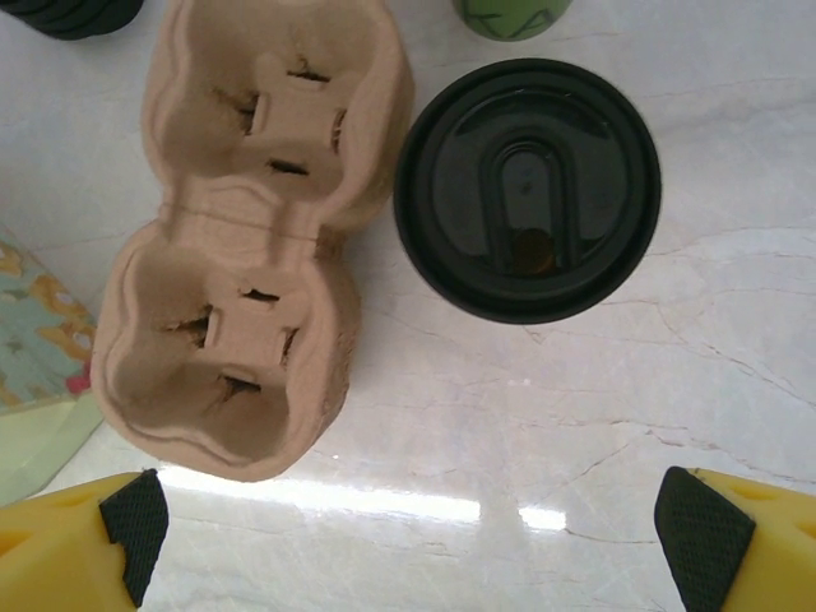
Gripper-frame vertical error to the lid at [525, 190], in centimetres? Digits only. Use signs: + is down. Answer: -3.5
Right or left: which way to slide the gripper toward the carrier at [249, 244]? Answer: left
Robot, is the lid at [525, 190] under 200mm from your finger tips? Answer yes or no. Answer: Yes.
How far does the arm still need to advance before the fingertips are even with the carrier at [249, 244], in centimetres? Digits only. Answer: 12.7
